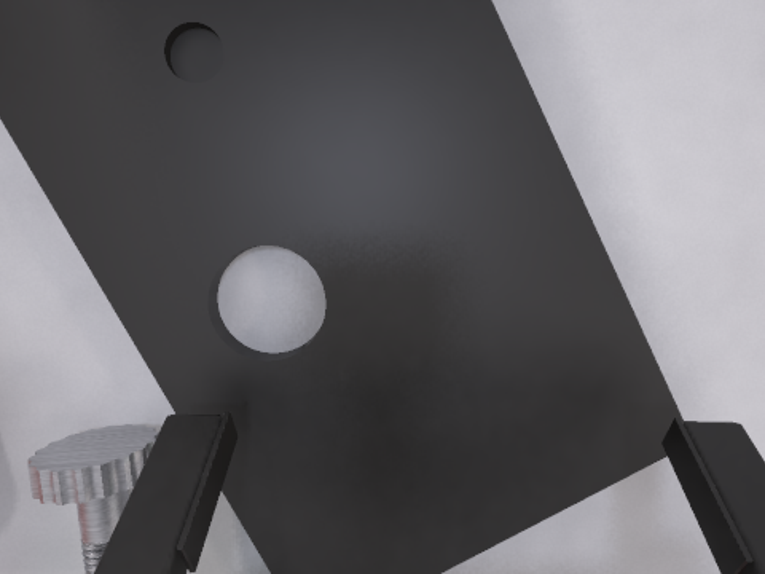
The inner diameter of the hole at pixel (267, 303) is 3.1 centimeters.
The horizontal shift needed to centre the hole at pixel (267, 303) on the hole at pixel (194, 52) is 6.5 centimeters.
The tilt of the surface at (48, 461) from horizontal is 90°.
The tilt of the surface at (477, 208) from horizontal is 0°.
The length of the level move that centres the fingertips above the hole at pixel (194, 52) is 10.8 centimeters.
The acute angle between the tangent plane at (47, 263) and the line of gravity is 90°.
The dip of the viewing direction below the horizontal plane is 84°.
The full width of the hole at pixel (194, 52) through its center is 1.5 centimeters.
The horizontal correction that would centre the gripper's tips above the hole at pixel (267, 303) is 5.2 centimeters.
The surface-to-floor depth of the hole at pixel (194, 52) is 0.4 centimeters.
